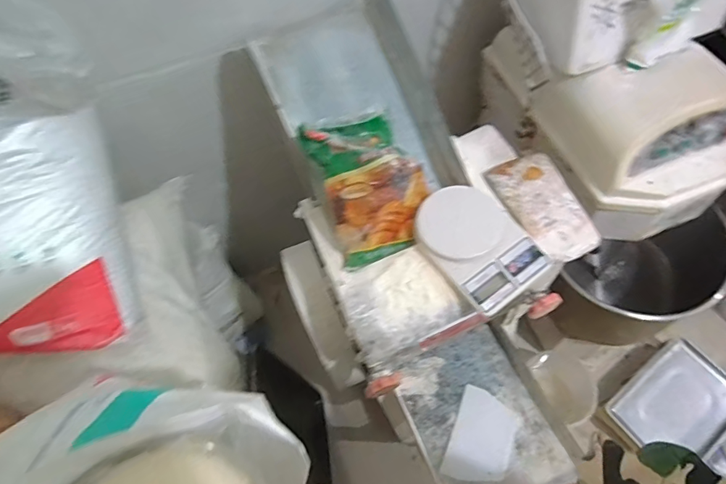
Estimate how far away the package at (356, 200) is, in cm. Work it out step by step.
Endpoints: (342, 118), (393, 254)
Actual size ~ 25.4 cm
Size in the image = sqrt((393 - 342)**2 + (254 - 118)**2) = 145 px
Focal length ~ 450 px
Depth = focal length * actual size / size in the image = 450 * 25.4 / 145 = 78.8 cm
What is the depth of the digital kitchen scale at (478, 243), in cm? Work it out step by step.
Endpoints: (429, 196), (524, 293)
Actual size ~ 22.7 cm
Size in the image = sqrt((524 - 429)**2 + (293 - 196)**2) = 136 px
Depth = focal length * actual size / size in the image = 450 * 22.7 / 136 = 75.1 cm
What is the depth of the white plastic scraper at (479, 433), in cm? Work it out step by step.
Endpoints: (486, 390), (458, 480)
Actual size ~ 20.4 cm
Size in the image = sqrt((486 - 458)**2 + (480 - 390)**2) = 94 px
Depth = focal length * actual size / size in the image = 450 * 20.4 / 94 = 97.7 cm
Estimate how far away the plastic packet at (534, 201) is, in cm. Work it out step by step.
Endpoints: (512, 159), (578, 258)
Actual size ~ 21.5 cm
Size in the image = sqrt((578 - 512)**2 + (258 - 159)**2) = 119 px
Depth = focal length * actual size / size in the image = 450 * 21.5 / 119 = 81.3 cm
